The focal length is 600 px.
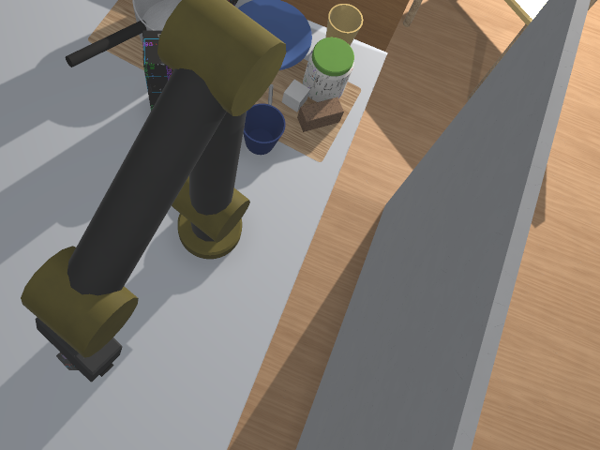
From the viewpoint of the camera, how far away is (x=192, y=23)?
58.5cm

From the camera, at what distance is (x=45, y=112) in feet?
3.830

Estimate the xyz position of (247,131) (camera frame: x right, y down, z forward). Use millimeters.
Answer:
(-106, -186, 1197)

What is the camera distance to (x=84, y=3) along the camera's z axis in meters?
1.261

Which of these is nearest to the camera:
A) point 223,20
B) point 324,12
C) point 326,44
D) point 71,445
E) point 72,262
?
point 223,20

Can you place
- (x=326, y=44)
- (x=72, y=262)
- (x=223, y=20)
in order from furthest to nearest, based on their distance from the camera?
(x=326, y=44)
(x=72, y=262)
(x=223, y=20)

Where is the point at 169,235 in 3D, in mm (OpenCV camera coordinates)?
(-246, 20, 1124)

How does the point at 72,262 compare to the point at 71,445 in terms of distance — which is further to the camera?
the point at 71,445

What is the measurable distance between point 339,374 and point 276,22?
2.858ft

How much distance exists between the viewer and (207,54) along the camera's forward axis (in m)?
0.585

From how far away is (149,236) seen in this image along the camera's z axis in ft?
2.210

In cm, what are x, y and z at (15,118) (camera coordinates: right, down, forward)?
(-55.5, -20.8, 115.4)

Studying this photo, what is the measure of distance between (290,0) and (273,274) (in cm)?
104.2

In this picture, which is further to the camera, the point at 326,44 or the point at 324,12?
the point at 324,12

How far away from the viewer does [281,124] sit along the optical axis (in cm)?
116.2

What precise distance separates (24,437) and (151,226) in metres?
0.553

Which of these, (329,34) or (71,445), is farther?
(329,34)

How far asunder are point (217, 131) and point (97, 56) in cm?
64.6

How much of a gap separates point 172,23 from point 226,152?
0.212 metres

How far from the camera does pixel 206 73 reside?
59.3 cm

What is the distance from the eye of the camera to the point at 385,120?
2135 mm

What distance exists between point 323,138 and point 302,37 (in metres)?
0.237

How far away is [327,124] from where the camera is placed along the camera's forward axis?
124.3cm
